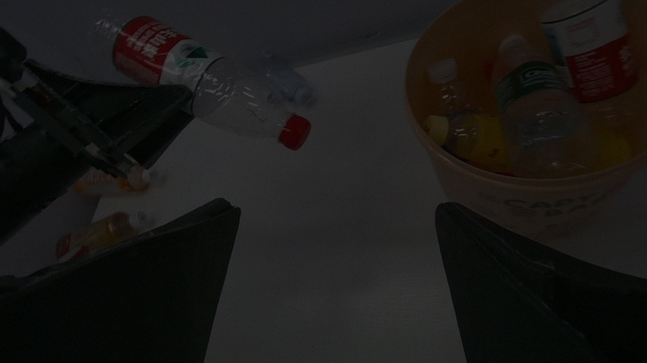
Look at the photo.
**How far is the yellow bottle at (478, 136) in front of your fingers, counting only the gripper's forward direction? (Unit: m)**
0.170 m

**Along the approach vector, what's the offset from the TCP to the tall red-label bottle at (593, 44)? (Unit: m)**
0.206 m

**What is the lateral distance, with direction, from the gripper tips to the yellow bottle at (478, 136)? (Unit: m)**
right by 0.139 m

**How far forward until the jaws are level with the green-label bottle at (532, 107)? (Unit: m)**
0.138 m

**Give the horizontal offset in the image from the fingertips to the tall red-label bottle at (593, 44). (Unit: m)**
right by 0.229 m

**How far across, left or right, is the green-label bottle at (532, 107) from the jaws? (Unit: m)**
right by 0.157 m

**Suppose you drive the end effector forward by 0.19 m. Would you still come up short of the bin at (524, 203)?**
no

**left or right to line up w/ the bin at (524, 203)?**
right

